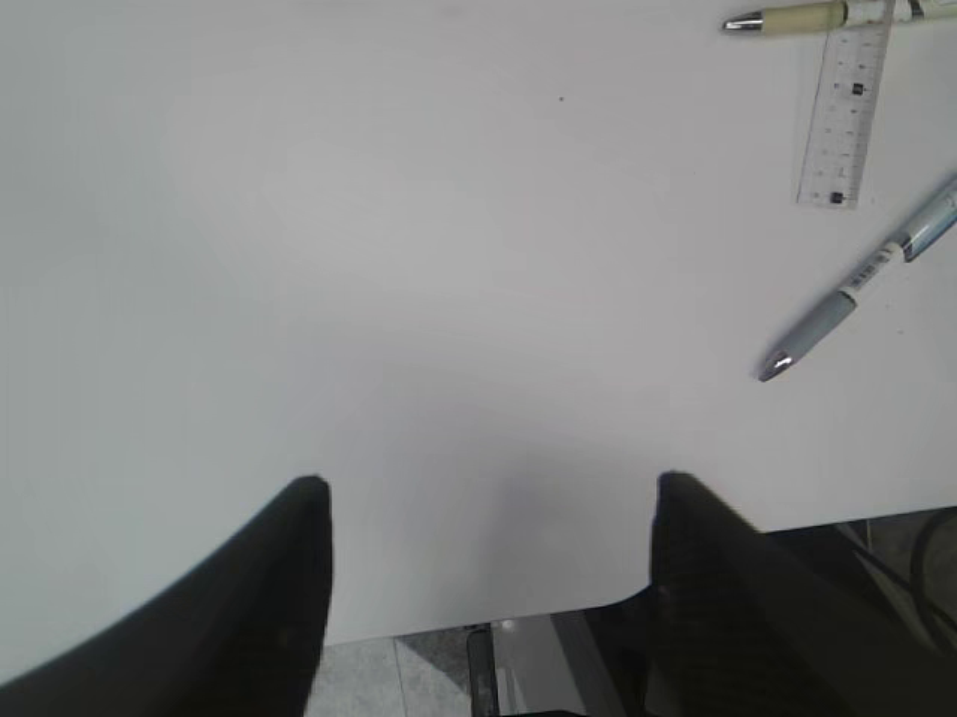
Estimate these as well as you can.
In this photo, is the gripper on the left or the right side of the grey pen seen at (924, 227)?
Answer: left
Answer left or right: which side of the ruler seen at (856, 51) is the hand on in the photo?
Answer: left
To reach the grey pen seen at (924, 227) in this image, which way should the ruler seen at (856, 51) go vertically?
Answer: down
